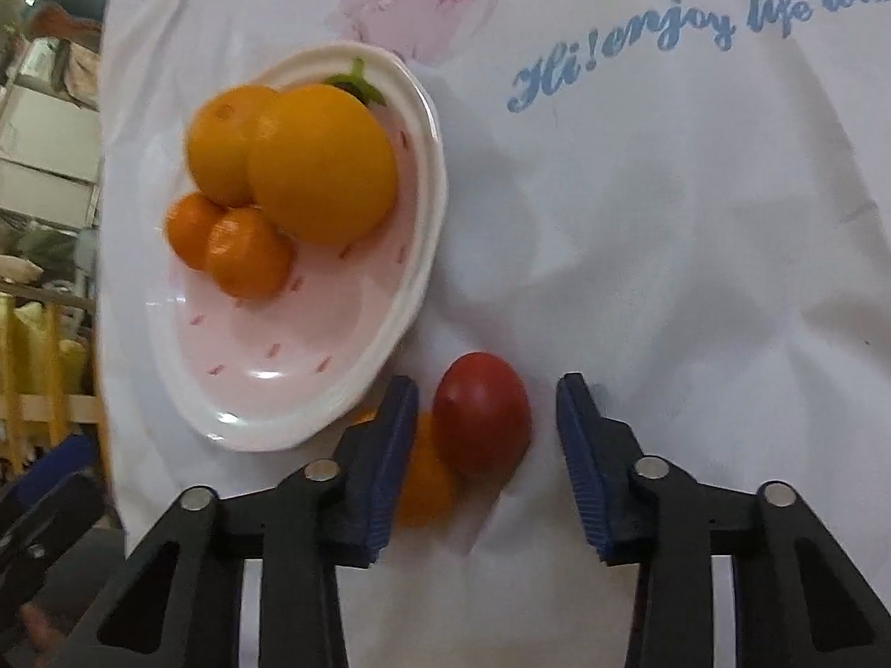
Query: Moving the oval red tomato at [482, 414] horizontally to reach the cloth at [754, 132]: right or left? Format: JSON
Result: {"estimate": "right"}
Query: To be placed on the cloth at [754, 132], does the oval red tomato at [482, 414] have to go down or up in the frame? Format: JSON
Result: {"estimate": "up"}
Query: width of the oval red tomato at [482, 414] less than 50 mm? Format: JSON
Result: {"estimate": true}
